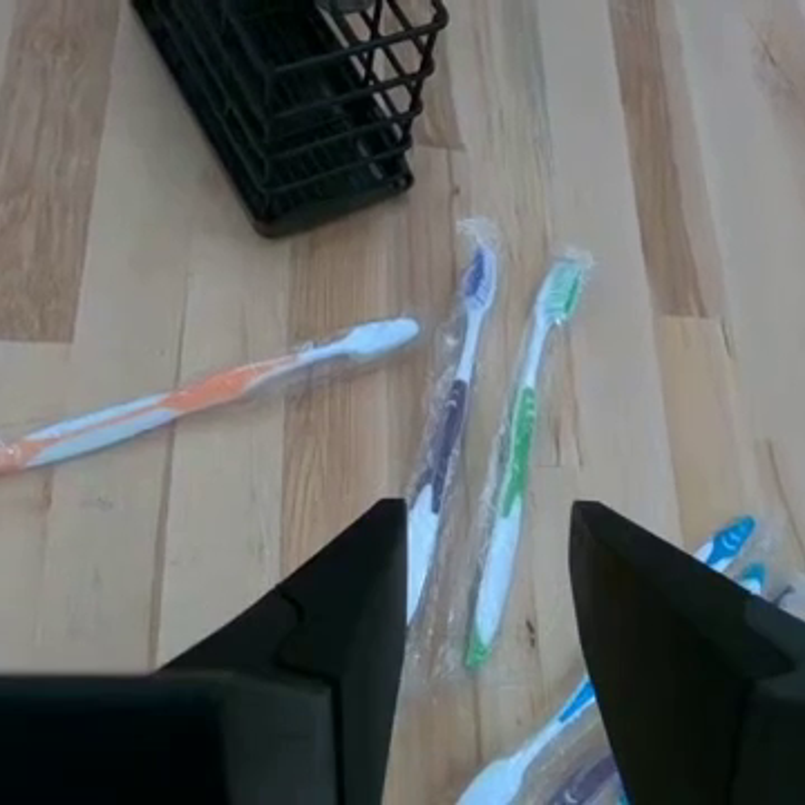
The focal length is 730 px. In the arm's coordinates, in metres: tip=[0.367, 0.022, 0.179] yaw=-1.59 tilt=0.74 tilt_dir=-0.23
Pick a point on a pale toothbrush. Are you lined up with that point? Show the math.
Pale toothbrush: at (481, 276)
Going straight down, the gripper lands at: (356, 620)
Offset right in the image ≈ 0.051 m
Offset up in the image ≈ 0.152 m
Image right, in the arm's axes = (cos(yaw), sin(yaw)) = (cos(-1.59), sin(-1.59)) = (-0.019, -1.000)
Image up, in the arm's axes = (-sin(yaw), cos(yaw)) = (1.000, -0.019)
Move = offset right × image right + offset up × image up = 0.051 × (-0.019, -1.000) + 0.152 × (1.000, -0.019) = (0.151, -0.054) m
New position = tip + move = (0.367, 0.022) + (0.151, -0.054) = (0.518, -0.032) m
Length of the move = √(0.151² + (-0.054)²) = 0.160 m
Lined up (within 0.02 m)? 0.160 ≥ 0.02, so no
